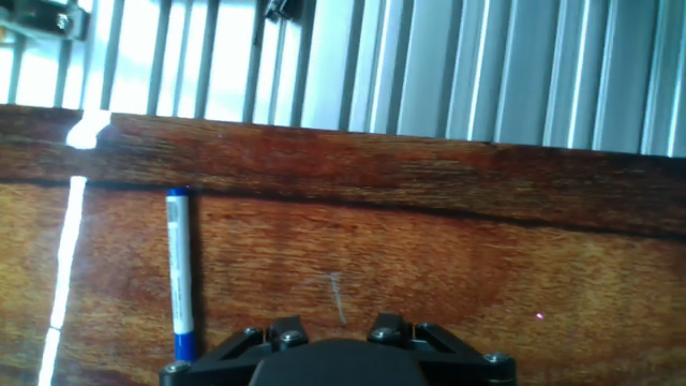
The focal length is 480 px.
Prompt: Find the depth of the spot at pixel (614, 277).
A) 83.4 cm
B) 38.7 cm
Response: B

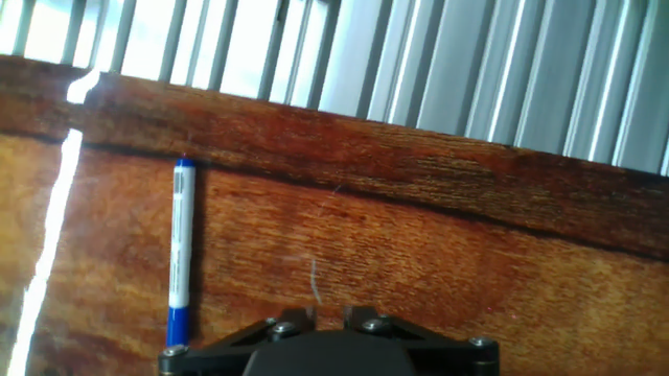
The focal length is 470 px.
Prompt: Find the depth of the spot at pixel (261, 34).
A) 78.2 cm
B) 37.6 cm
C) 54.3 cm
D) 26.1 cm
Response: B

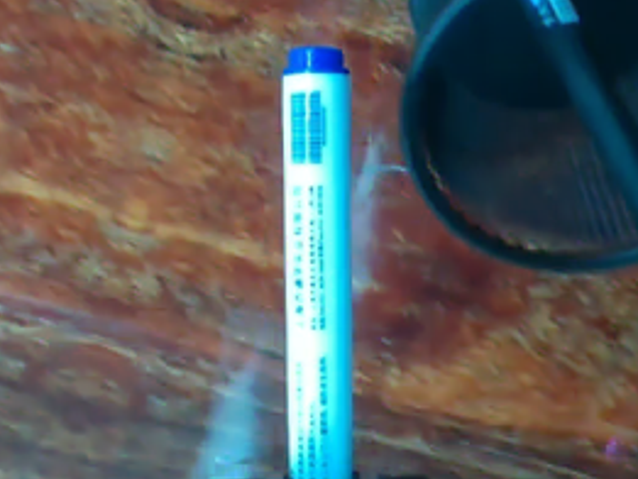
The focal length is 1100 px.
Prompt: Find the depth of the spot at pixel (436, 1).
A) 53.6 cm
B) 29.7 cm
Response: B

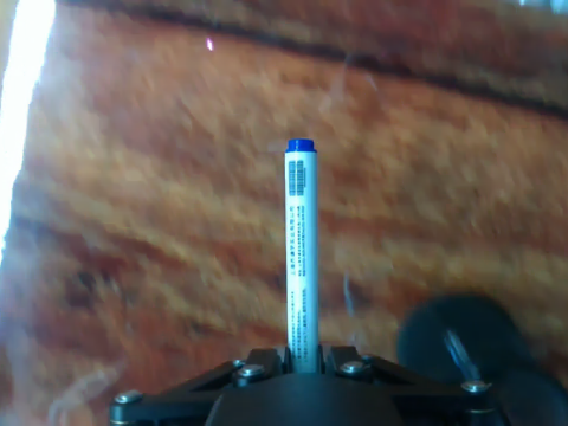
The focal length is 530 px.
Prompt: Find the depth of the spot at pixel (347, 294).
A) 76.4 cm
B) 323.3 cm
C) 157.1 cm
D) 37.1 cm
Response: D

